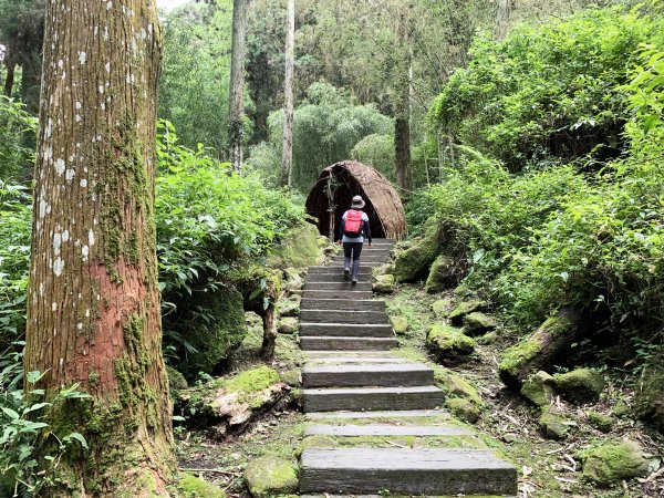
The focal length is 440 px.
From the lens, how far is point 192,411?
382 cm

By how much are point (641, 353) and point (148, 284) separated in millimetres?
4120

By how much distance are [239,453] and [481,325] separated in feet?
12.0

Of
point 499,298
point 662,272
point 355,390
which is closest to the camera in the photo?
point 662,272

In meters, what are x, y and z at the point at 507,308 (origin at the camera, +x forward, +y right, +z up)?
(6.03, 2.40, -0.81)

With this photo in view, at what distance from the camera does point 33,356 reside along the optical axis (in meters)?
2.30

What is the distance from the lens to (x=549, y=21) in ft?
36.1

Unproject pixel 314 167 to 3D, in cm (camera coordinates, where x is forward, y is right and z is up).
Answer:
(1881, -73, 348)

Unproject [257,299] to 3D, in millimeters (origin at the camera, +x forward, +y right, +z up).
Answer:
(5086, -863, -582)

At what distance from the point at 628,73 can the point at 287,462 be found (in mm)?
7375

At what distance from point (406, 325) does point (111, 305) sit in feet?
17.3

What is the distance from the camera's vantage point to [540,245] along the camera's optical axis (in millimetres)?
5551

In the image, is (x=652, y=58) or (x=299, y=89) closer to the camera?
(x=652, y=58)

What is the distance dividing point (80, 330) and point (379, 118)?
17.0m

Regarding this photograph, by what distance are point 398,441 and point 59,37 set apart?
3739mm

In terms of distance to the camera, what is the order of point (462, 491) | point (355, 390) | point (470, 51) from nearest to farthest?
point (462, 491) → point (355, 390) → point (470, 51)

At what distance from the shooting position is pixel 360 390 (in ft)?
15.7

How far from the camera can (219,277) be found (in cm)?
472

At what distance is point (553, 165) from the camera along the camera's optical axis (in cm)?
790

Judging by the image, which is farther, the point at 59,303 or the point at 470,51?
the point at 470,51

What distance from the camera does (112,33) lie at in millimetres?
2434

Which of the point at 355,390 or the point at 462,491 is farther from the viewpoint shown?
the point at 355,390

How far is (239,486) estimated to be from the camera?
320 centimetres
